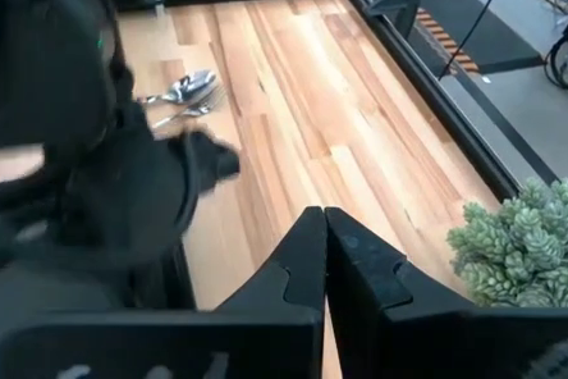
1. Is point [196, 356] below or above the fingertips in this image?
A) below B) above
A)
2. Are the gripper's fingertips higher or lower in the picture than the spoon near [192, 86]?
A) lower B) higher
A)
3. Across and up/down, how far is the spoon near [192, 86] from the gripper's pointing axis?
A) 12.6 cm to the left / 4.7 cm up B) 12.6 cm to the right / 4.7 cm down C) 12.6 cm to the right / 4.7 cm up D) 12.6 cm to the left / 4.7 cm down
D)
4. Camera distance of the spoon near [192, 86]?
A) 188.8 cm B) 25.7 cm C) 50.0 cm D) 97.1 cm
C)
